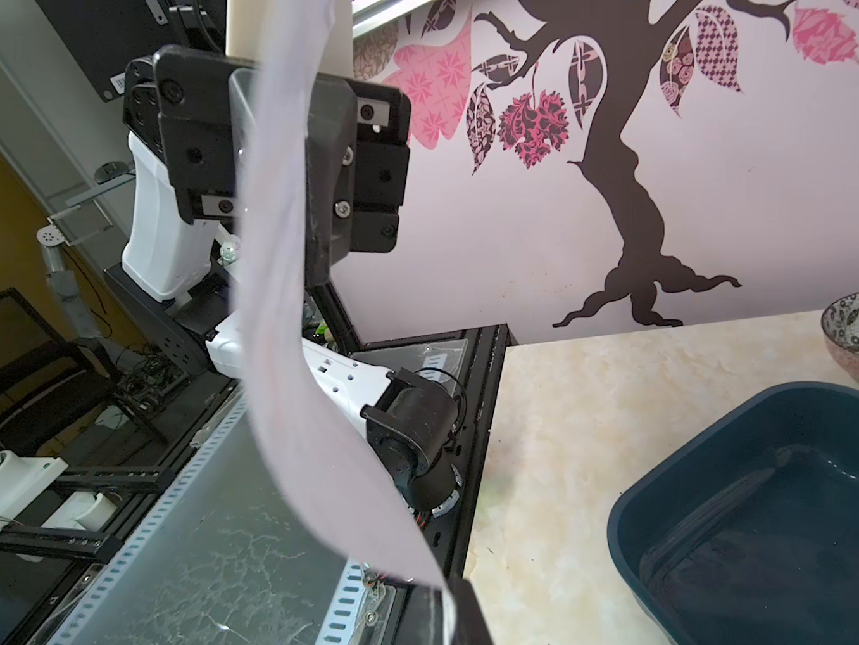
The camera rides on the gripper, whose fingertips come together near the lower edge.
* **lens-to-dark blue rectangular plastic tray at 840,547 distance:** 32 centimetres
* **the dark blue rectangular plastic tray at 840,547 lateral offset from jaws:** right by 30 centimetres
